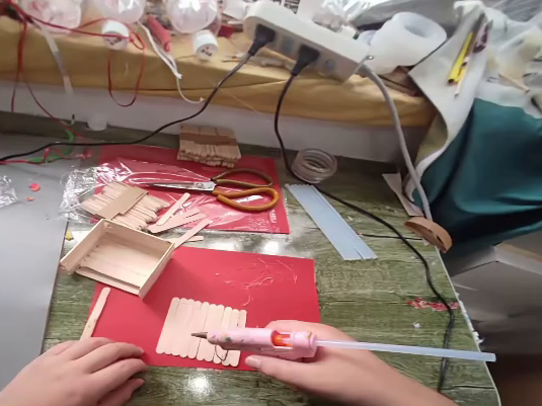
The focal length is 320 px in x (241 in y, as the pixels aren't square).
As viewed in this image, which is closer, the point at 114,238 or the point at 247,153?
the point at 114,238

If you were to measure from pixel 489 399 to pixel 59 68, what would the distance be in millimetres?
794

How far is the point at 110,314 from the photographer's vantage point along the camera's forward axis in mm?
322

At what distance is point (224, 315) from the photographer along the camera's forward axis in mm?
370

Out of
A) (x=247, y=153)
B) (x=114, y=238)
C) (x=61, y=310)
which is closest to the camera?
(x=61, y=310)

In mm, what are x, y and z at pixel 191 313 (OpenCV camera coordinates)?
(-94, 177, 356)

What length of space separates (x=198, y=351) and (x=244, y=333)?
107mm

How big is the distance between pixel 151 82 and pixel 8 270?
14.44 inches

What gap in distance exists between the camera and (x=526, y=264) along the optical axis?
2.430ft

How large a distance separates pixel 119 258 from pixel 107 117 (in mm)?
348

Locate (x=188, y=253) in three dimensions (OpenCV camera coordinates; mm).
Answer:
(-113, 90, 429)

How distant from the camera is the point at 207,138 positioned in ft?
1.882

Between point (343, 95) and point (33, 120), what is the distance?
471 mm

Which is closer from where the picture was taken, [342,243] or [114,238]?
[114,238]

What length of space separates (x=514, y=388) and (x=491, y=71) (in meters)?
0.972

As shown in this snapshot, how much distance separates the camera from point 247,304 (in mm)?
391

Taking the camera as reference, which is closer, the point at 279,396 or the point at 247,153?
the point at 279,396

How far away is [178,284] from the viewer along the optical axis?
382mm

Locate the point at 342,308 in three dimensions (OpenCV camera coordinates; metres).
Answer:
(0.101, 0.194, 0.442)

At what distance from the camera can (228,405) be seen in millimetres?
289

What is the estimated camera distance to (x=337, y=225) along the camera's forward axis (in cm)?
56.4

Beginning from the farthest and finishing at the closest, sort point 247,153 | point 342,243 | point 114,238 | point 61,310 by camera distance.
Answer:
point 247,153
point 342,243
point 114,238
point 61,310

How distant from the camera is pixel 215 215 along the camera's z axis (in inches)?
19.32
